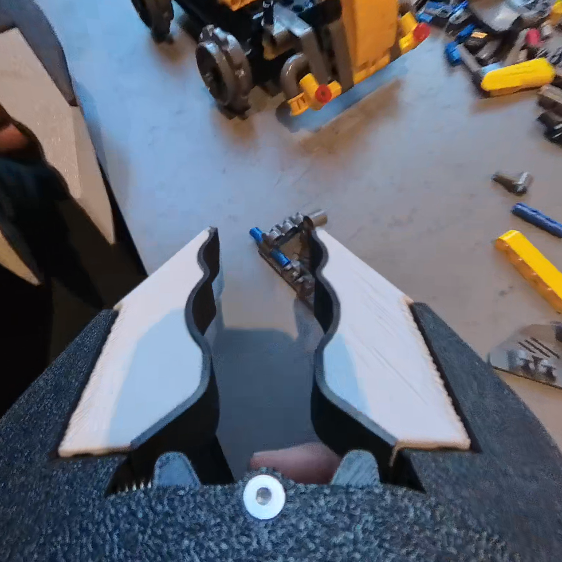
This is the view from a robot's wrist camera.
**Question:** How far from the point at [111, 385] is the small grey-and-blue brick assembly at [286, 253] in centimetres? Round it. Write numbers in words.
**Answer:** Eleven centimetres

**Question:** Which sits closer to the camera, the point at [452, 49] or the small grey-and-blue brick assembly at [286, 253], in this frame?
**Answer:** The small grey-and-blue brick assembly at [286, 253]

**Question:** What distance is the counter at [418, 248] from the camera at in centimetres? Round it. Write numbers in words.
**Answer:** Seventeen centimetres

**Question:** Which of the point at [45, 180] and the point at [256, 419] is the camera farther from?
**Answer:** The point at [45, 180]

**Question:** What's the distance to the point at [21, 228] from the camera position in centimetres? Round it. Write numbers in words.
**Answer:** Twenty-one centimetres

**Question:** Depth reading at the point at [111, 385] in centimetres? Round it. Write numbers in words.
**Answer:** Seven centimetres

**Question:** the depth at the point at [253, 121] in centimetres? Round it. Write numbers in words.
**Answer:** Twenty centimetres

